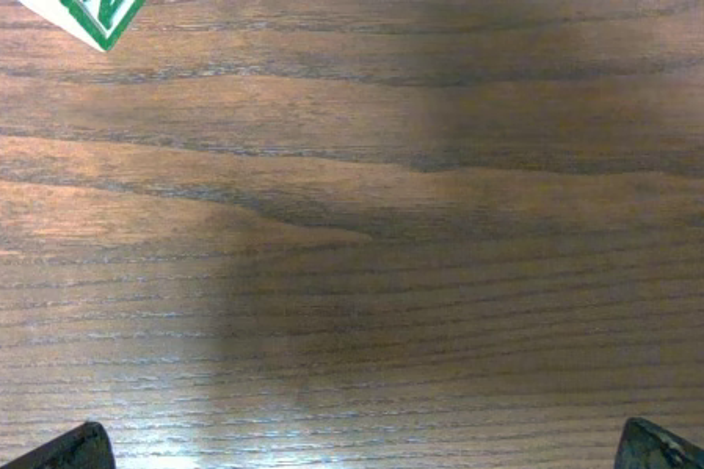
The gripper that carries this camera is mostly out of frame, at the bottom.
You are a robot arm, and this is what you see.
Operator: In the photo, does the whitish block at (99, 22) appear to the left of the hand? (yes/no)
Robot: yes
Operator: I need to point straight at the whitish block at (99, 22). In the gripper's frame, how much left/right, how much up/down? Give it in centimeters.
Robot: left: 7.4 centimeters and up: 7.8 centimeters
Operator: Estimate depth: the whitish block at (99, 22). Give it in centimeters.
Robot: 14.6 centimeters
